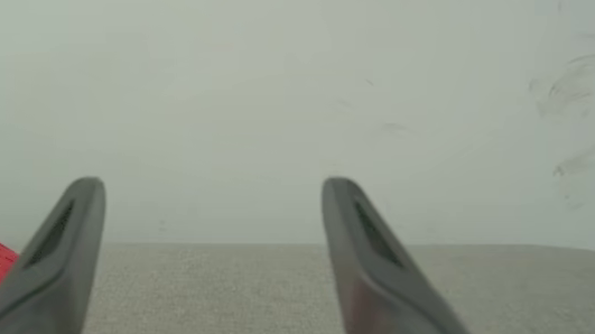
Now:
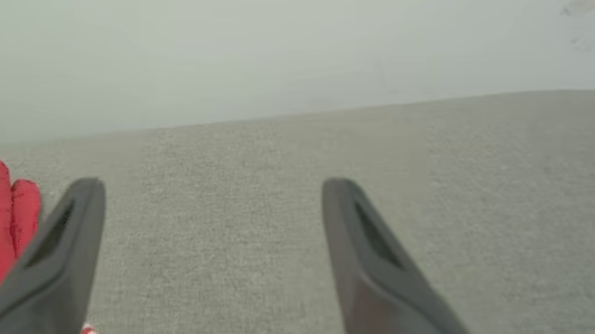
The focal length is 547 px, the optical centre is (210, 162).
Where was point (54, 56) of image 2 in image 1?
[89, 163]
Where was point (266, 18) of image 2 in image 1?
[285, 150]
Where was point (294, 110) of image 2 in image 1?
[304, 234]
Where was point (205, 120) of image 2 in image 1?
[221, 235]
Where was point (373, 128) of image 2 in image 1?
hidden
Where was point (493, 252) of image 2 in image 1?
out of view
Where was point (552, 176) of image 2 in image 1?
out of view
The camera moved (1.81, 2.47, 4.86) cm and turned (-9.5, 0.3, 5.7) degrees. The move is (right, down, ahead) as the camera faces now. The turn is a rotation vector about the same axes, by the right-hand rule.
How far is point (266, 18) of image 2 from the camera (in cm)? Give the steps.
In image 1: (285, 150)
Lens distortion: small
Without the rotation = (285, 150) rotated by (9.5, -0.3, -5.7) degrees = (277, 51)
Disparity in y = 51 - 18 = 33 px
Pixels from centre = 51 - 162 = -111 px
Depth = (focal length * move down - pixels from centre * move ahead) / disparity = (547 * 2.47 - (-111) * 4.86) / 33 = (1351.09 - (-539.46)) / 33 = 1890.55 / 33 = 57.3 cm
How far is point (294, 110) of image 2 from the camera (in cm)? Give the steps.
In image 1: (304, 234)
Lens distortion: small
Without the rotation = (304, 234) rotated by (9.5, -0.3, -5.7) degrees = (303, 134)
Disparity in y = 134 - 110 = 24 px
Pixels from centre = 134 - 162 = -28 px
Depth = (focal length * move down - pixels from centre * move ahead) / disparity = (547 * 2.47 - (-28) * 4.86) / 24 = (1351.09 - (-136.08)) / 24 = 1487.17 / 24 = 62.0 cm
